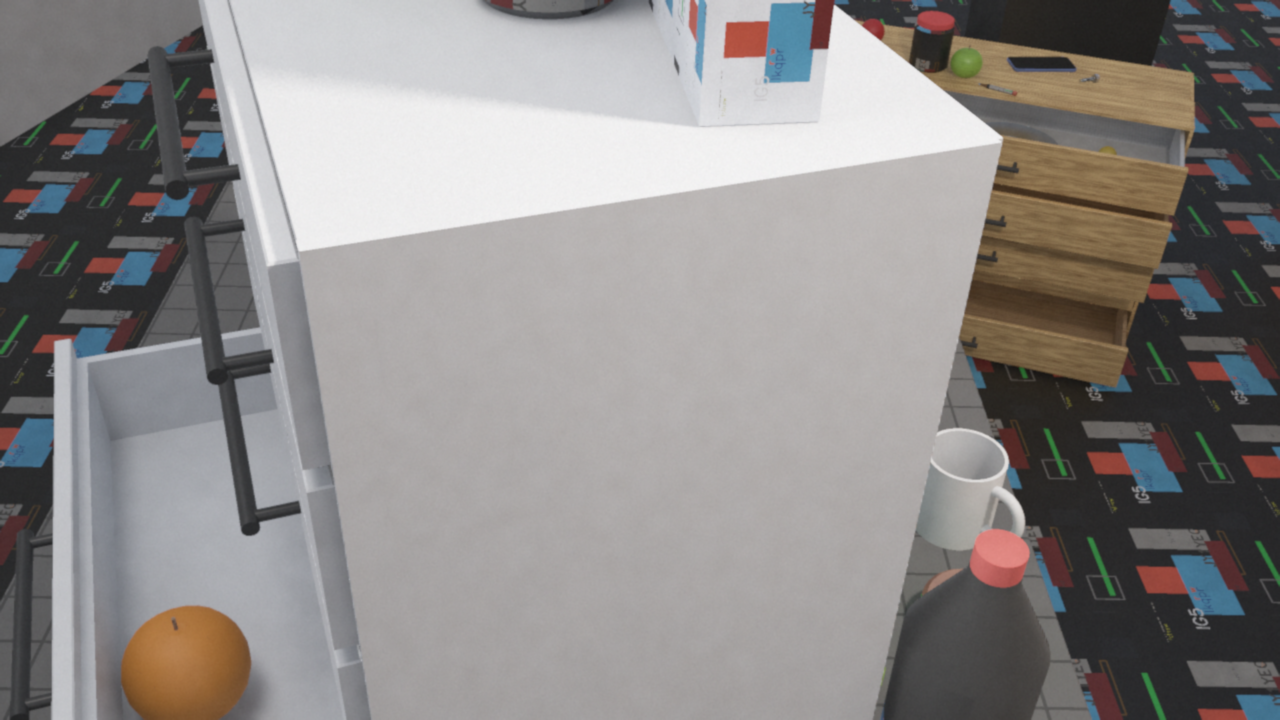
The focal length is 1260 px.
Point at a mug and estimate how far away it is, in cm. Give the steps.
Pixel: (961, 499)
Edge pixels: (965, 549), (990, 438)
Size in the image = √((990 − 965)² + (549 − 438)²) = 114 px
True size ≈ 10.4 cm
Distance from the camera = focal length × true size / size in the image = 1260 × 10.4 / 114 = 114.9 cm
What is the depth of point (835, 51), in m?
0.608
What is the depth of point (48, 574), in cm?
108.7
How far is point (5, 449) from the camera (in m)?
2.550
